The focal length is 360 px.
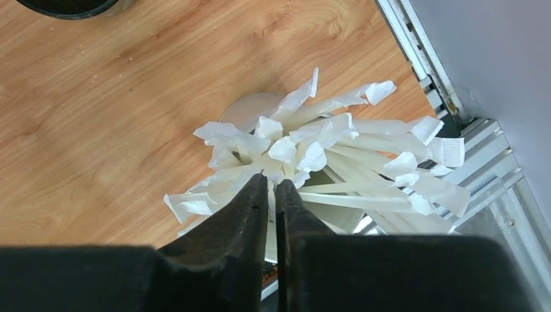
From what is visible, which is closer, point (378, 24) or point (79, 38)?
point (79, 38)

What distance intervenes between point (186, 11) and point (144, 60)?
0.203 ft

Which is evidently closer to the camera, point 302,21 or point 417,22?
point 302,21

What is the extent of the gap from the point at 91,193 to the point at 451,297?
390 millimetres

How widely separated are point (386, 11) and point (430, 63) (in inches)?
4.09

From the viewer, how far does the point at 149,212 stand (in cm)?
38.0

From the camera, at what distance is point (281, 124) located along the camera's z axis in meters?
0.159

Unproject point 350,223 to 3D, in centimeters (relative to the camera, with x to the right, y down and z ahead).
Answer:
(5.0, 4.5, 23.9)

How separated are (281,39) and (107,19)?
165mm

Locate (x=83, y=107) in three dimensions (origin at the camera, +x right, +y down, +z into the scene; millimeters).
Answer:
(-183, -47, 345)

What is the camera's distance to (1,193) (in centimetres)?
35.1

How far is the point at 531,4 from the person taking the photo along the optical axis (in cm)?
28.1

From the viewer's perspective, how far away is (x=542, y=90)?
0.330 meters

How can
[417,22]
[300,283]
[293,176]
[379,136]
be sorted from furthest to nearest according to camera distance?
[417,22] > [379,136] > [293,176] > [300,283]

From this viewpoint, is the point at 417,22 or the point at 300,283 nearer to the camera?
the point at 300,283

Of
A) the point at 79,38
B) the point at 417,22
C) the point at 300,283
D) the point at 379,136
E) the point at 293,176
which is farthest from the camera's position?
the point at 417,22

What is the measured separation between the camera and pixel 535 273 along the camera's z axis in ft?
1.596

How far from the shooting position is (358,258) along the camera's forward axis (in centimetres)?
3.4

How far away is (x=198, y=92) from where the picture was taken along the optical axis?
35.8 cm

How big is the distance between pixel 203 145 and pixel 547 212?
44.1cm

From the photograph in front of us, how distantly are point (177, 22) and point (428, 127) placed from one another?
0.879 ft

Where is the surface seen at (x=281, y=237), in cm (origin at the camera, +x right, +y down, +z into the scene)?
(0.2, 1.9, 8.5)

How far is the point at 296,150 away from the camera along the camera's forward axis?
156mm
